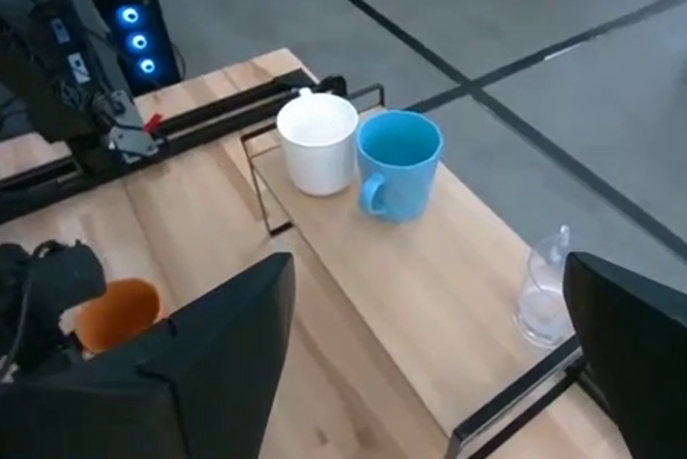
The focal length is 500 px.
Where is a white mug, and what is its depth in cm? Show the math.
Location: (316, 116)
Opposite edges: (313, 194), (319, 93)
Span in pixels = sqrt((319 - 313)^2 + (194 - 93)^2) = 101 px
Actual span: about 11.3 cm
Distance from the camera = focal length * actual span / span in pixels = 500 * 11.3 / 101 = 55.9 cm
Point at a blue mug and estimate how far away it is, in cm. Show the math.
Location: (401, 138)
Opposite edges: (399, 112), (399, 221)
Span in pixels = 221 - 112 = 109 px
Actual span: about 11.9 cm
Distance from the camera = focal length * actual span / span in pixels = 500 * 11.9 / 109 = 54.6 cm
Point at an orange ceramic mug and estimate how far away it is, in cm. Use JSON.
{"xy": [122, 313], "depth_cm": 57.5}
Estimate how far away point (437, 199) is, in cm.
58.1
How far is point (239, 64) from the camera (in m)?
0.989
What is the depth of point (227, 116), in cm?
87.5
